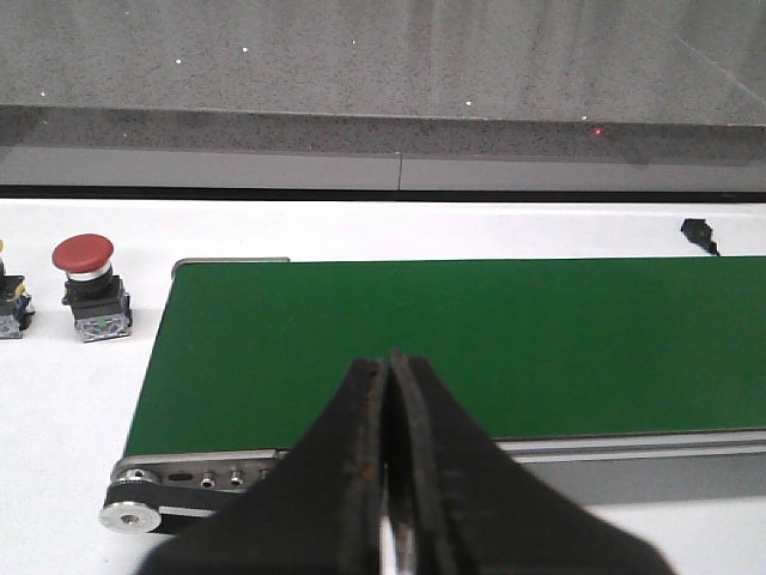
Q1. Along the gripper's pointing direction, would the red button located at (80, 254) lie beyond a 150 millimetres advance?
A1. Yes.

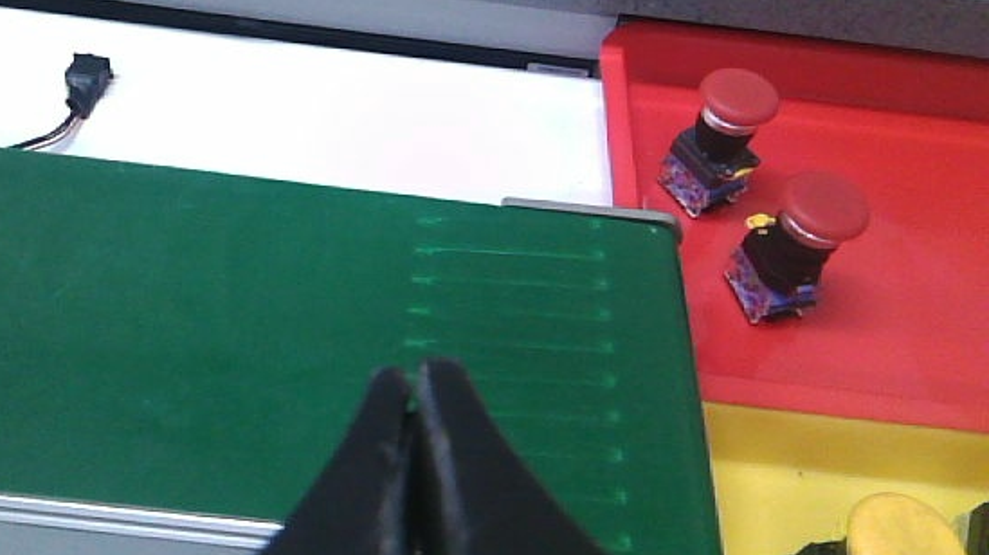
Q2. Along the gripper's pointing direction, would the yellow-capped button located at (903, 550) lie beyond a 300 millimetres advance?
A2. No.

